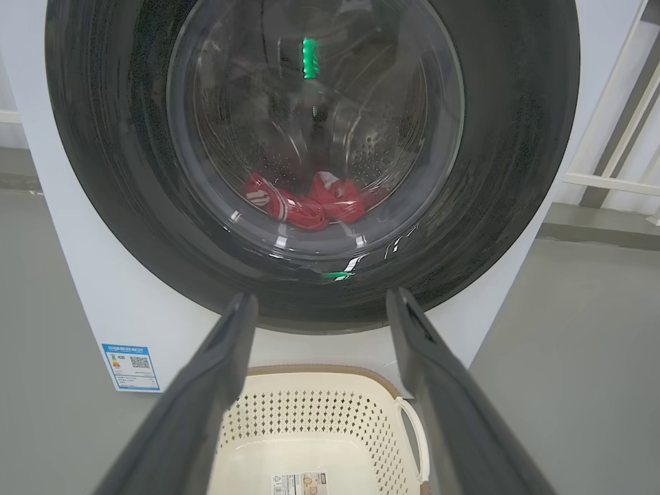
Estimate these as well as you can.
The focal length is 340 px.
<question>which one closer to camera, the spot at (46, 60) or the spot at (623, 466)? Answer in JSON.</question>
<answer>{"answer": "spot at (46, 60)"}</answer>
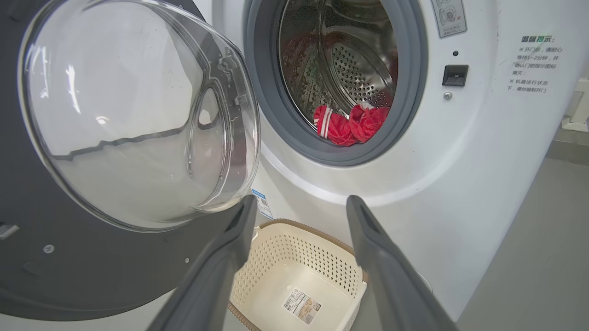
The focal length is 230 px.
<question>which one closer to camera, the spot at (496, 230) or the spot at (309, 207)? Answer in JSON.</question>
<answer>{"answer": "spot at (496, 230)"}</answer>
